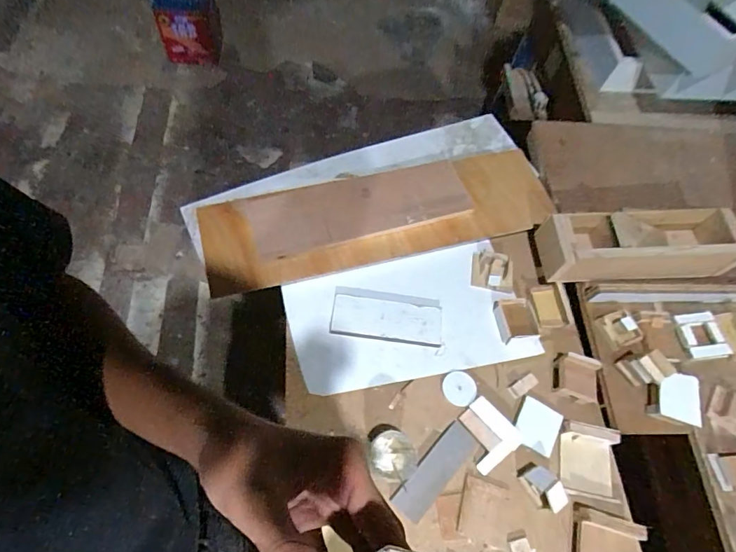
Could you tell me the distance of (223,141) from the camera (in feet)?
5.794

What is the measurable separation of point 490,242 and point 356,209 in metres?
0.265

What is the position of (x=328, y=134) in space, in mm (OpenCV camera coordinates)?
(-167, -584, 1815)

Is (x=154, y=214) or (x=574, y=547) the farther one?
(x=154, y=214)

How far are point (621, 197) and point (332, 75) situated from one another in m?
1.356

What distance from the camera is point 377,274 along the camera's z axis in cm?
79.4

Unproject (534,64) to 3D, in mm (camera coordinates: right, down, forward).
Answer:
(437, -557, 1182)

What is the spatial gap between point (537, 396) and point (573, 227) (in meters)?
0.301

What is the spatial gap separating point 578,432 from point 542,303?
219 mm

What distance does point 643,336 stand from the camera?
753mm

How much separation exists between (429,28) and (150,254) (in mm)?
1438

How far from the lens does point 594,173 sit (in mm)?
898

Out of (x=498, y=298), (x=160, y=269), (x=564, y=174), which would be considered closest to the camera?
(x=498, y=298)

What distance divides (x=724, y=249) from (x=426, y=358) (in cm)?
51.5

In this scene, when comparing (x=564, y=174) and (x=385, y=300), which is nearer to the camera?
(x=385, y=300)

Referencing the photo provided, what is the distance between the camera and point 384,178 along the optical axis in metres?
0.843

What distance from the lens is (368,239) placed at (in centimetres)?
79.7

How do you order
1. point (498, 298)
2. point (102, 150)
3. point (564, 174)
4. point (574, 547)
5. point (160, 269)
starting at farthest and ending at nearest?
point (102, 150) → point (160, 269) → point (564, 174) → point (498, 298) → point (574, 547)

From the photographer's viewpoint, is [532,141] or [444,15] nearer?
[532,141]

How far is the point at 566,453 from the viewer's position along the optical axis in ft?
2.294

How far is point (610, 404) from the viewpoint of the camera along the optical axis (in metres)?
0.726

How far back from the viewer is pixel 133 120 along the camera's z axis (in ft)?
5.758

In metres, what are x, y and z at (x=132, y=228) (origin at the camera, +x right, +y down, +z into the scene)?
(-0.882, -0.178, 1.605)
